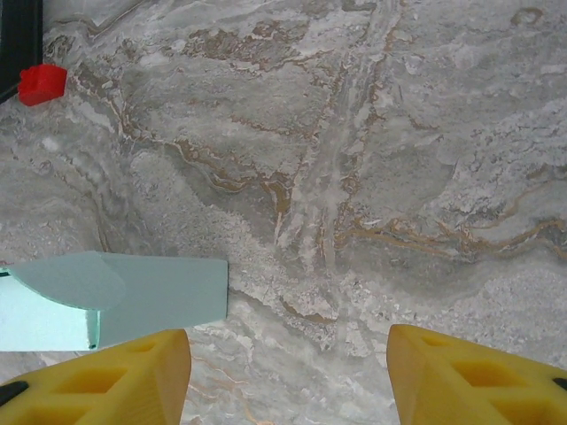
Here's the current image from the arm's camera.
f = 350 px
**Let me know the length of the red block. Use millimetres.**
57 mm.

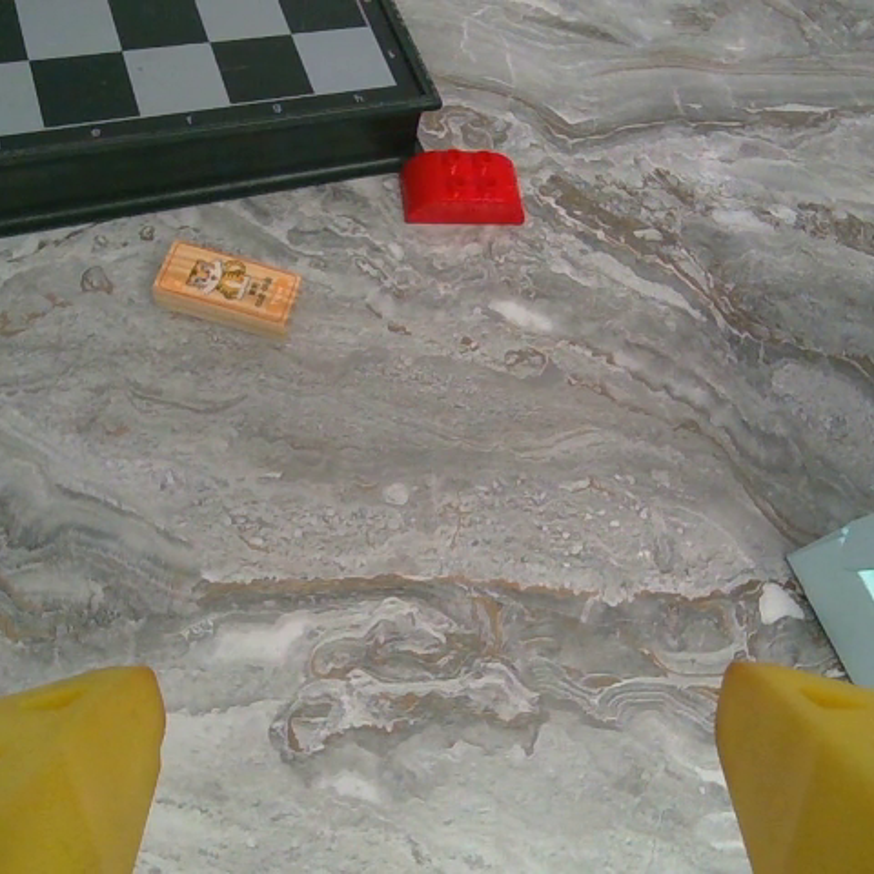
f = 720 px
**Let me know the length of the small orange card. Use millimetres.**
59 mm.

